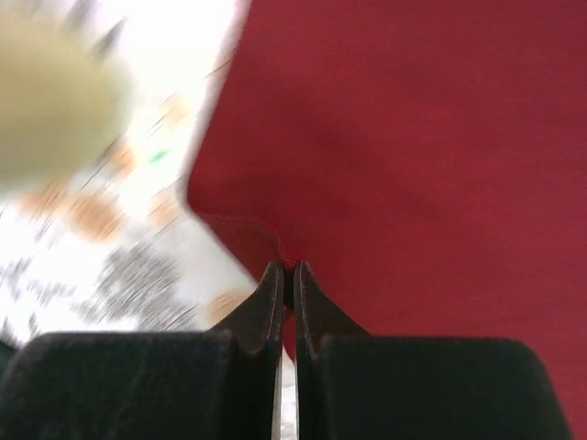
Q1. quick check: pixel (420, 289) or pixel (421, 49) closer to cam?
A1. pixel (421, 49)

Q2. Is pixel (104, 383) nearer the camera than pixel (569, 283), or is it the reverse?
A2. pixel (104, 383)

Q3. What depth would a depth sensor at the camera report for pixel (407, 167) (mm)?
A3. 189

